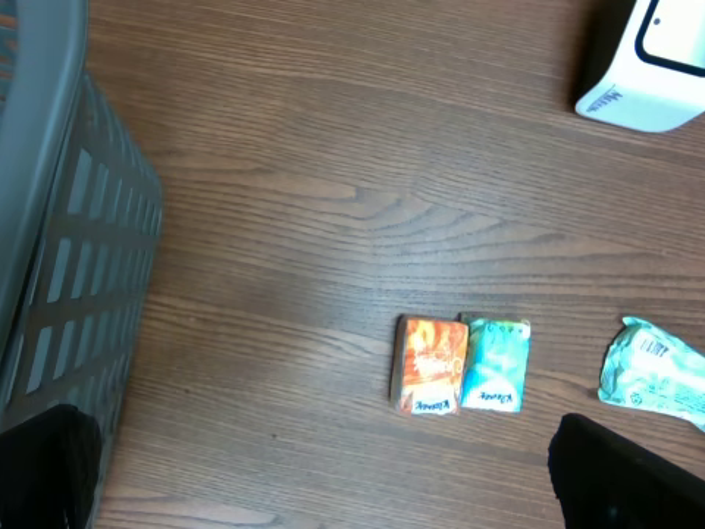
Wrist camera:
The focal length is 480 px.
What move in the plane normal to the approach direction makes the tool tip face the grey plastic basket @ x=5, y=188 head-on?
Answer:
left: 3.0 in, up: 1.5 in
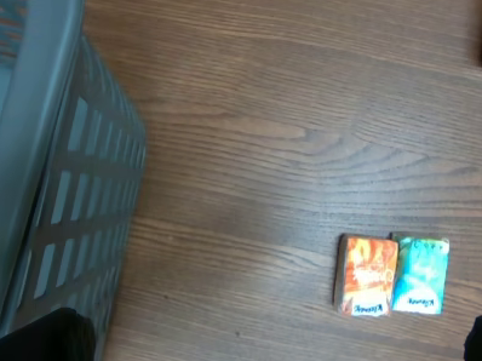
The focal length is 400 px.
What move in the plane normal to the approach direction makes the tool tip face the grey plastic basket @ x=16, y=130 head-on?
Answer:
left: 3.0 in, up: 1.5 in
